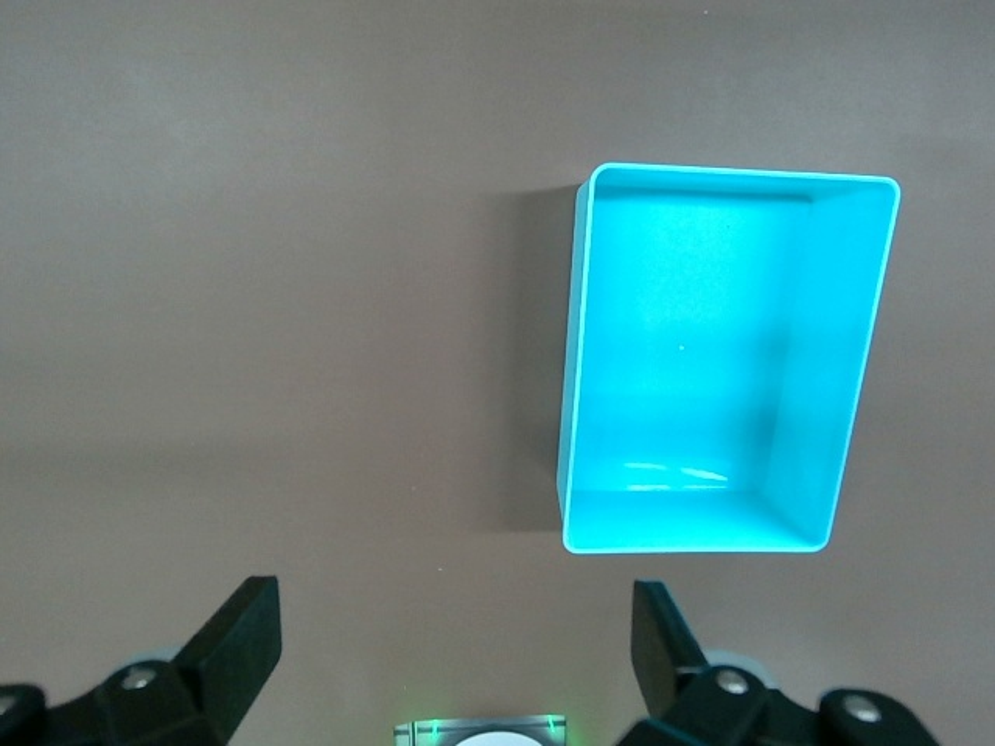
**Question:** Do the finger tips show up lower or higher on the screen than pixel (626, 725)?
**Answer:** higher

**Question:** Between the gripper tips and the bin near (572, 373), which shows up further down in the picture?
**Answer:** the gripper tips

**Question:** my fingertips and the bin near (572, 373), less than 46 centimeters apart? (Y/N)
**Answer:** Y

